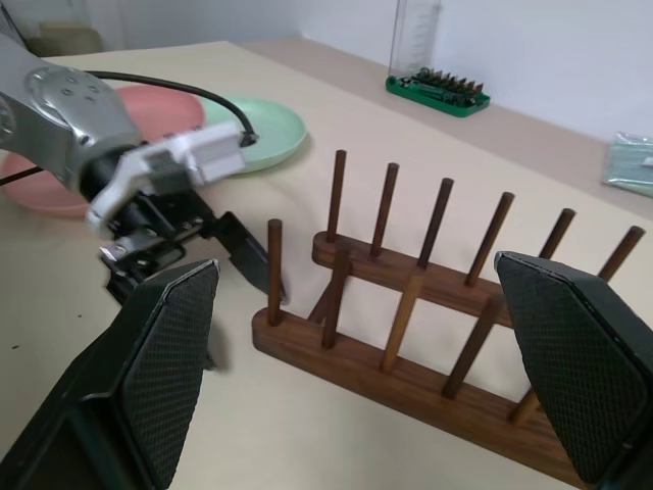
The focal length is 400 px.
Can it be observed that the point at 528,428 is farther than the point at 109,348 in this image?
Yes

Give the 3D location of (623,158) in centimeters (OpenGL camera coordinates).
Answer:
(38.3, 11.2, -51.7)

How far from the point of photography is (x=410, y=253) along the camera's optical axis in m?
0.35

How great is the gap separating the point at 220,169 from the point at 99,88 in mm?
106

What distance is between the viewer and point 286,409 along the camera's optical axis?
0.23 metres

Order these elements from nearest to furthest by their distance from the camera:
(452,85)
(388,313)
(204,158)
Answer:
(204,158) → (388,313) → (452,85)

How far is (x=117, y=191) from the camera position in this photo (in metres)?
0.21

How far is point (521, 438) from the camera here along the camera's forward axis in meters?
0.21

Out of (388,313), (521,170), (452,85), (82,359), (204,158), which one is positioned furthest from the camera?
(452,85)

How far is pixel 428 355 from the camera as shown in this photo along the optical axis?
0.875 feet

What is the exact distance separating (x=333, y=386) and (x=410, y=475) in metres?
0.06

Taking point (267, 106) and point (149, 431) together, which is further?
point (267, 106)

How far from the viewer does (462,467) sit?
21.2cm

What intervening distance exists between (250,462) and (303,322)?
0.09 m

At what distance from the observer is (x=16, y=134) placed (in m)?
0.23

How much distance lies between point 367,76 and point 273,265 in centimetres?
62.6

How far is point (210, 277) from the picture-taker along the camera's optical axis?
94 mm

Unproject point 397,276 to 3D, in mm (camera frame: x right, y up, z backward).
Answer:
(54, -23, -304)

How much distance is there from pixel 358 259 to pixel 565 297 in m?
0.23

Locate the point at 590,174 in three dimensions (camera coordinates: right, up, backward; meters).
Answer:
(0.329, 0.089, -0.501)

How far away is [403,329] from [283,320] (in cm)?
7.9

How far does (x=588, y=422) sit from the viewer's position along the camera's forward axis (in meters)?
0.07

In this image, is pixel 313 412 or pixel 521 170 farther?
pixel 521 170
